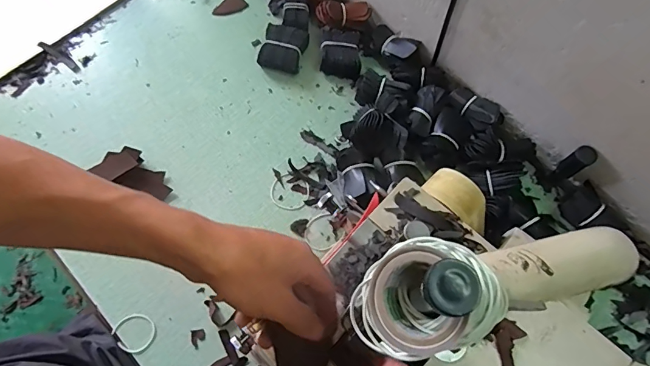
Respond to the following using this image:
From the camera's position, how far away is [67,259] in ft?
1.719

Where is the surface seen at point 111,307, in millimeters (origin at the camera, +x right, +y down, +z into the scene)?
(-259, 151, 512)

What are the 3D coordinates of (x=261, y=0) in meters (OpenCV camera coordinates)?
(-0.101, -0.290, 0.670)

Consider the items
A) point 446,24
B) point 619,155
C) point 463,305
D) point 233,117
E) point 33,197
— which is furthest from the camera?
point 233,117

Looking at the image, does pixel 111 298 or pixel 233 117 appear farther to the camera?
pixel 233 117

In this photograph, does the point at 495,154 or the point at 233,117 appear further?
the point at 233,117

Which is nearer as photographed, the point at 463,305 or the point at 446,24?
the point at 463,305

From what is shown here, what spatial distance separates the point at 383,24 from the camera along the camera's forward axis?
0.642 meters

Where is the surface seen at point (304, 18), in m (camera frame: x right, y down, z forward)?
(-0.031, -0.249, 0.637)

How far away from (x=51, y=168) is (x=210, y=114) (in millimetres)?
344

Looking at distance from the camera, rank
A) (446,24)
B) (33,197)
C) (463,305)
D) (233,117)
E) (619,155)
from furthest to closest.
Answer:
(233,117), (446,24), (619,155), (33,197), (463,305)

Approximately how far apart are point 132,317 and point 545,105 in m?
0.563

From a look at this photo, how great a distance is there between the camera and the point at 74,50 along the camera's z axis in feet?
2.045

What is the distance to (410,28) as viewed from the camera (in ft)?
1.982

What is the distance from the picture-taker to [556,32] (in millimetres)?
433

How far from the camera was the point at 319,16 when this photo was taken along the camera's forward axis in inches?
25.40

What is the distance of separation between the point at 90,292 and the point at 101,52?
0.352 meters

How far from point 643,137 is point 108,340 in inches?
24.99

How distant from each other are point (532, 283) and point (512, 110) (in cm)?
35.4

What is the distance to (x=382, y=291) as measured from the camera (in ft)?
0.653

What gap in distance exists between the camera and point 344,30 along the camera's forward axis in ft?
2.067

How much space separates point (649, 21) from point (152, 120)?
572 mm

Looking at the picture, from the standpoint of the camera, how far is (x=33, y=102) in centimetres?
60.0
